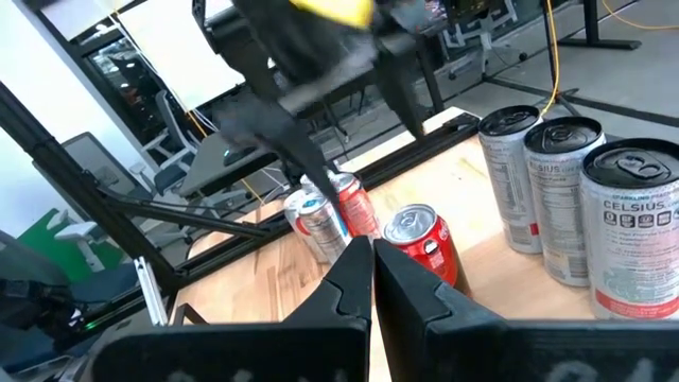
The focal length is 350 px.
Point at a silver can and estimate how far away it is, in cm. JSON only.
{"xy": [319, 216], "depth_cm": 49.5}
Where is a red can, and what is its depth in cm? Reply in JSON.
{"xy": [416, 229], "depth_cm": 30.3}
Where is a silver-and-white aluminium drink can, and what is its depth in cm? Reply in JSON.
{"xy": [505, 126], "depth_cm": 31.9}
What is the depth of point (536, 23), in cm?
354.2
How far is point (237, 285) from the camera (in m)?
0.655
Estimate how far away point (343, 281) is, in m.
0.073
